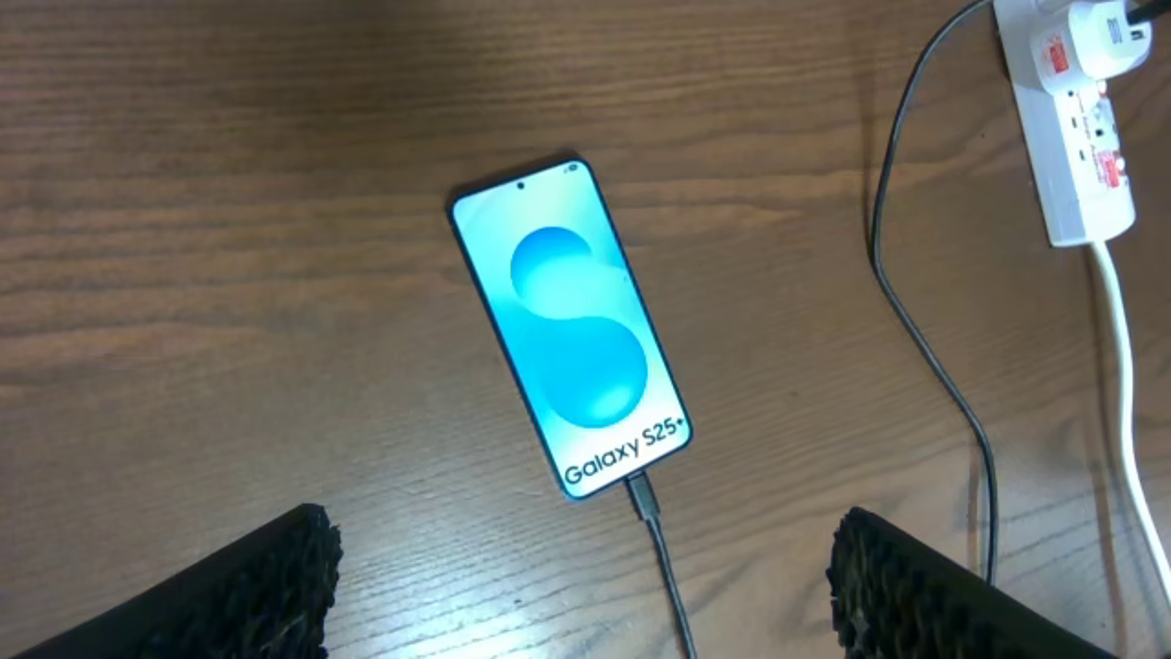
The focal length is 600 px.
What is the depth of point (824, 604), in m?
0.340
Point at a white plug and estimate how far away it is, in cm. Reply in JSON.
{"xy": [1071, 43], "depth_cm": 35.6}
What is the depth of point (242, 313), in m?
0.253
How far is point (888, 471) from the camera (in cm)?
36.0
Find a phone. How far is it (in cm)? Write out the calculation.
Location: (531, 216)
Endpoints: (512, 173), (632, 472)
Apparent size = √((632 - 512)² + (472 - 173)²) = 322 px
True size ≈ 16.0 cm
Depth = focal length · true size / apparent size = 600 · 16.0 / 322 = 29.8 cm
